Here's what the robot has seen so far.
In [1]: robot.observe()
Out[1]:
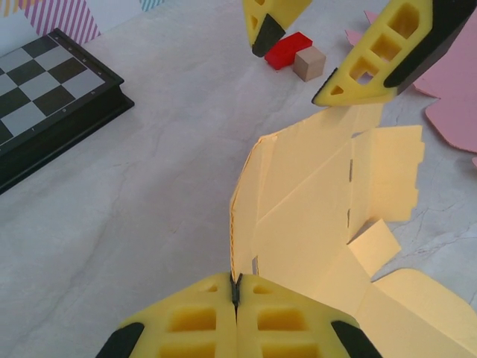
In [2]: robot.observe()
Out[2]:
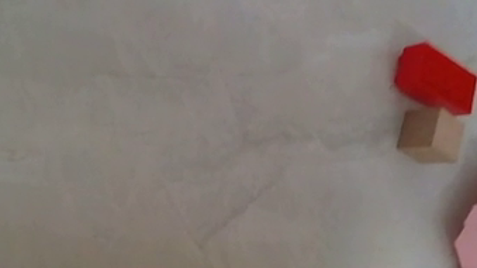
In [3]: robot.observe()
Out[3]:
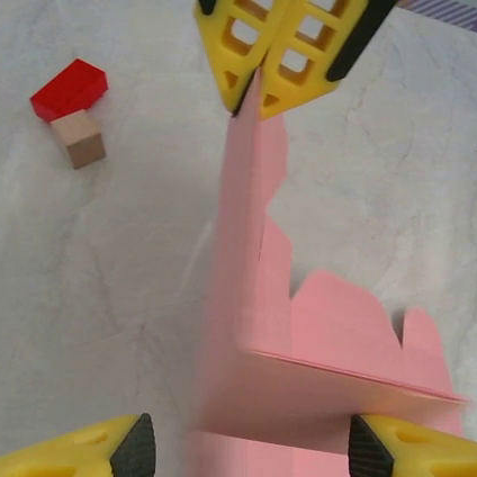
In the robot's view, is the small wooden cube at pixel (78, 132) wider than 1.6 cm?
yes
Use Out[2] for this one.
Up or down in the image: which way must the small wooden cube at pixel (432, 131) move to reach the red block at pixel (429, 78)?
up
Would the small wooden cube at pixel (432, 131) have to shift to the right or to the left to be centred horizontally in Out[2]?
left
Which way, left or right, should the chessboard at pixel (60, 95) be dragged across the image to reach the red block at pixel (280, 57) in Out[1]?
right
